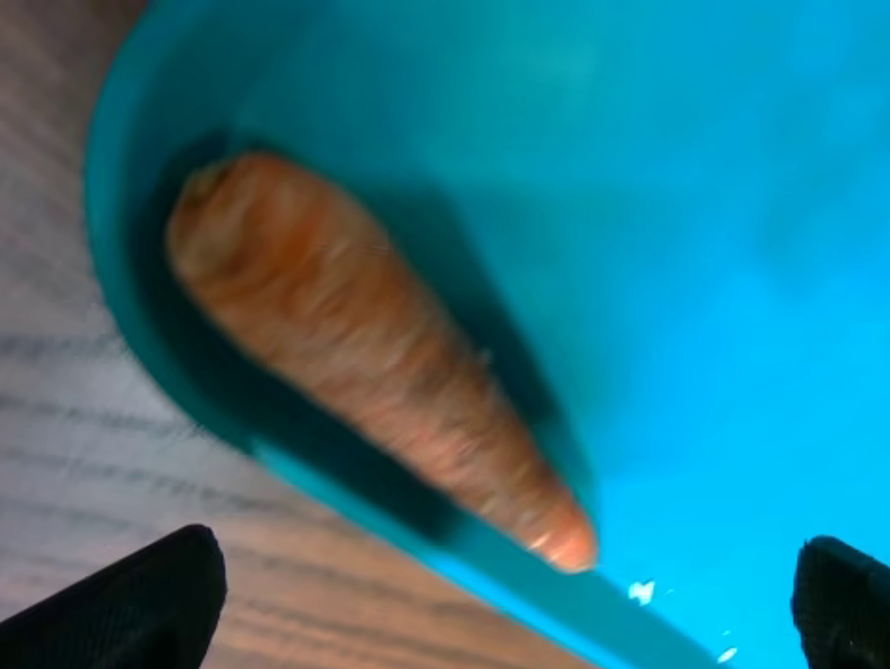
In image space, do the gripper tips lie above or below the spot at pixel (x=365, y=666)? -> Above.
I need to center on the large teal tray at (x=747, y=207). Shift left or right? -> Right.
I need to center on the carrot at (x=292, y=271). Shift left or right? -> Left.
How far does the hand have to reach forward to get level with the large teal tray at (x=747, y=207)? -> 5.6cm.
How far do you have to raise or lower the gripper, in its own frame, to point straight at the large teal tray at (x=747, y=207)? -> Up: 4.1cm.
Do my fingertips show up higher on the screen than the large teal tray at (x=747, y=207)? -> No.
